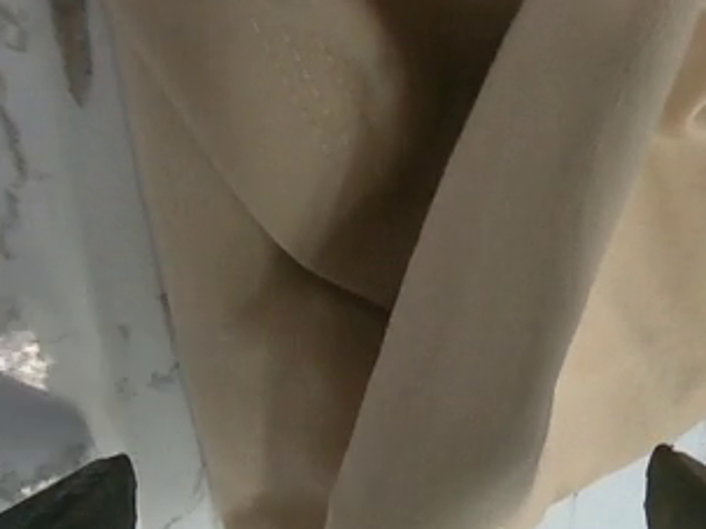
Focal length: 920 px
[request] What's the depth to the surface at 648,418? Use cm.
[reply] 23.0 centimeters.
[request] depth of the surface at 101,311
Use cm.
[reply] 14.9 centimeters.
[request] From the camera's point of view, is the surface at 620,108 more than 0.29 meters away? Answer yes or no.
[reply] No.
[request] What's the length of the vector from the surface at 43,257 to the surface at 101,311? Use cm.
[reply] 1.4 centimeters.
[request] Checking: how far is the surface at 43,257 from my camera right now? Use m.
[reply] 0.140 meters.
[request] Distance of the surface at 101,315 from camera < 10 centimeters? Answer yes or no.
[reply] No.
